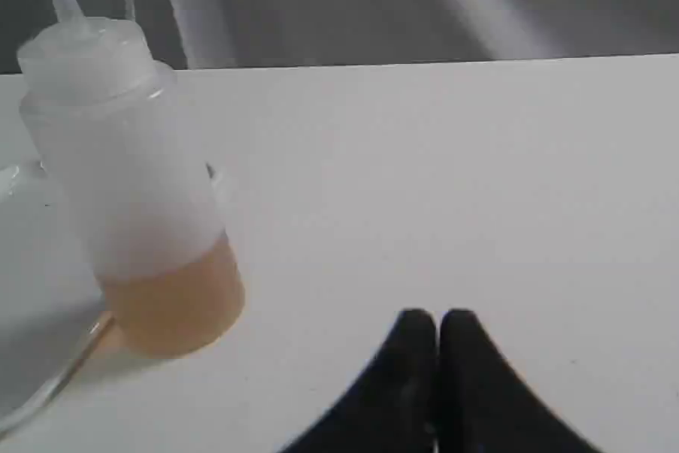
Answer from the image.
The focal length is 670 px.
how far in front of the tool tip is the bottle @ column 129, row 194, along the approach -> 20.3 cm
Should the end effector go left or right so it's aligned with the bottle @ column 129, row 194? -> Left
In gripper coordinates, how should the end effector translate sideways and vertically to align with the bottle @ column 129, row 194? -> 14.9 cm to the left / 4.1 cm down
